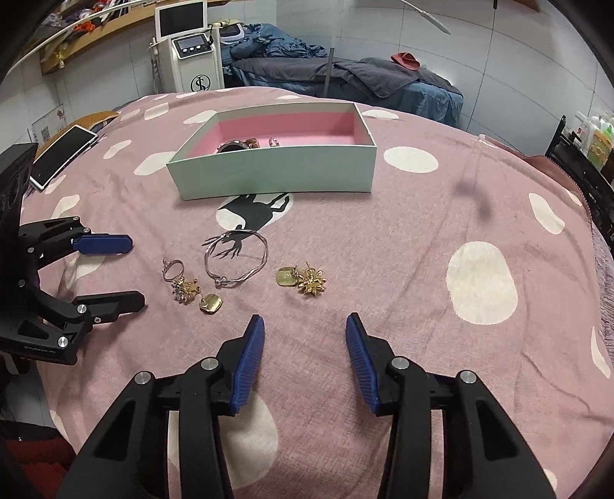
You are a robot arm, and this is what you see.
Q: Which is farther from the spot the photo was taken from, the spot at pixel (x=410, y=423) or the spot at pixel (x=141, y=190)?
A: The spot at pixel (x=141, y=190)
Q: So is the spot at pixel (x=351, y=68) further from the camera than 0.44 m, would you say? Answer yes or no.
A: Yes
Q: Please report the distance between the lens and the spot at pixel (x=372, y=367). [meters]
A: About 0.078 m
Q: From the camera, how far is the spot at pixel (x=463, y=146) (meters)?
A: About 0.268 m
